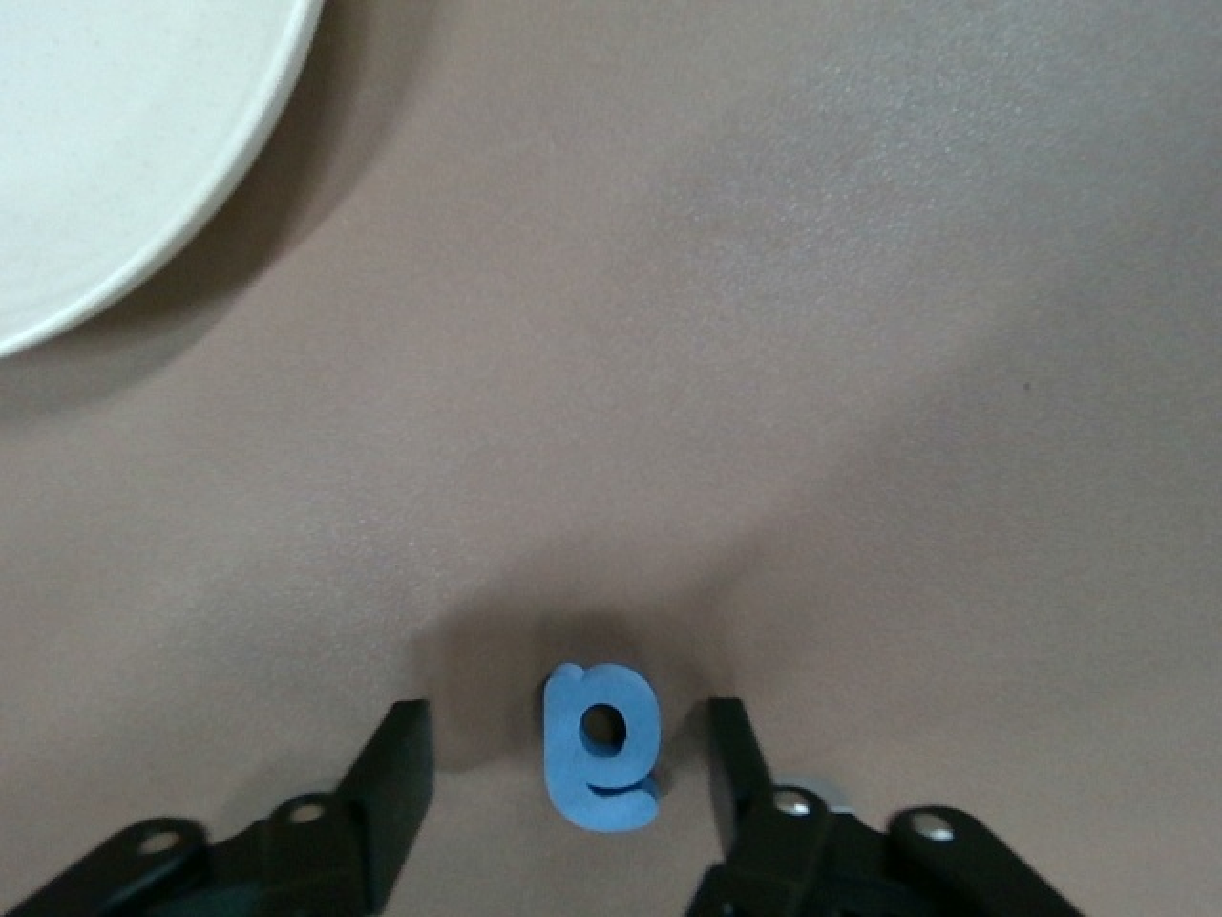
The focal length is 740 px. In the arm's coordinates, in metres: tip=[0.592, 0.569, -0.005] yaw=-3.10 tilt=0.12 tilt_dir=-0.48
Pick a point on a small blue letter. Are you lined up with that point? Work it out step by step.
Small blue letter: at (600, 788)
Where the gripper would land: (566, 730)
Offset right in the image ≈ 0.009 m
Offset up in the image ≈ -0.007 m
Image right, in the arm's axes = (cos(yaw), sin(yaw)) = (cos(-3.10), sin(-3.10)) = (-0.999, -0.042)
Image up, in the arm's axes = (-sin(yaw), cos(yaw)) = (0.042, -0.999)
Move = offset right × image right + offset up × image up = 0.009 × (-0.999, -0.042) + (-0.007) × (0.042, -0.999) = (-0.009, 0.007) m
Target = tip + move = (0.592, 0.569) + (-0.009, 0.007) = (0.583, 0.576) m
Length of the move = √((-0.009)² + 0.007²) = 0.011 m
Lined up (within 0.02 m)? 0.011 < 0.02, so yes
